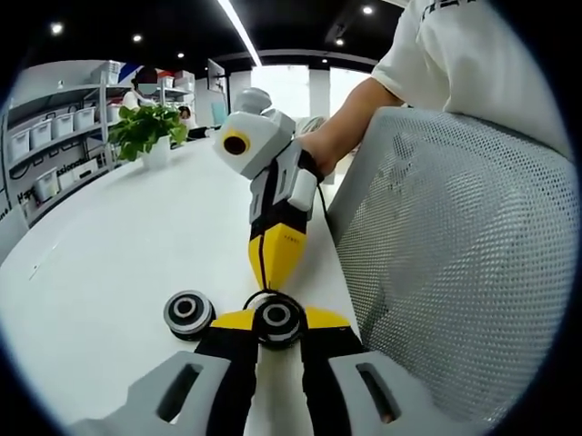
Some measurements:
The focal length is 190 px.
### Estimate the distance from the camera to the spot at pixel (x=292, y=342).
approximately 4.7in

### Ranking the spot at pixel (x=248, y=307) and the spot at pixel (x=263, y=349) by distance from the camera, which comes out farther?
the spot at pixel (x=248, y=307)

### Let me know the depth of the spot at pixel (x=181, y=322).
approximately 4.6in

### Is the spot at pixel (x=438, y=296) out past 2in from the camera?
yes

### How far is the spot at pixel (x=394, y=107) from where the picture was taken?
approximately 7.7in

